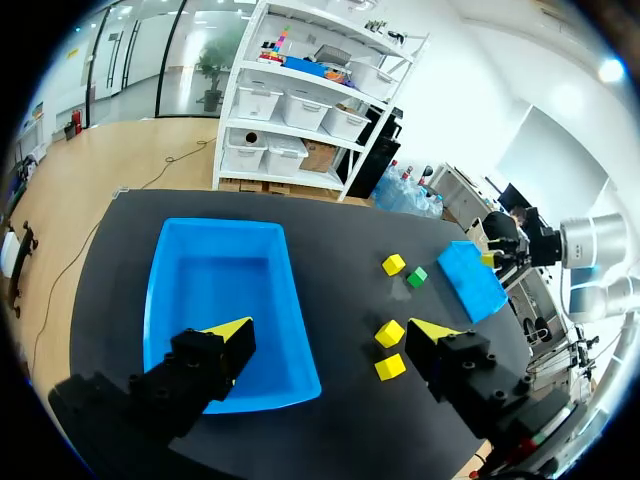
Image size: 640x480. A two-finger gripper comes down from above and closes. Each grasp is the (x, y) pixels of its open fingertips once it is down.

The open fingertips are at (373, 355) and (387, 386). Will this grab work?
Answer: Yes

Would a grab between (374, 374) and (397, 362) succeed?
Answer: Yes

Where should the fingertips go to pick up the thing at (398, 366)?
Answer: [[368, 358], [400, 380]]

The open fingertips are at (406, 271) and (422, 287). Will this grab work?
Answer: Yes

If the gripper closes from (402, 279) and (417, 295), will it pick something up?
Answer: No

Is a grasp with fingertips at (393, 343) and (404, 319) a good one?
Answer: No

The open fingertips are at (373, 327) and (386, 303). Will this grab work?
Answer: No

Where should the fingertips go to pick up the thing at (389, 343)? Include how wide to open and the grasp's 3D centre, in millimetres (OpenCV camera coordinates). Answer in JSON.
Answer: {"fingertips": [[374, 325], [396, 346]], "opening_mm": 52, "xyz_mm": [91, 148, 310]}

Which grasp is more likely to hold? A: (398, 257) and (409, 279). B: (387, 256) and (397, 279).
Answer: B

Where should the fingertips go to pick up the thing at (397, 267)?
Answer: [[380, 254], [402, 280]]

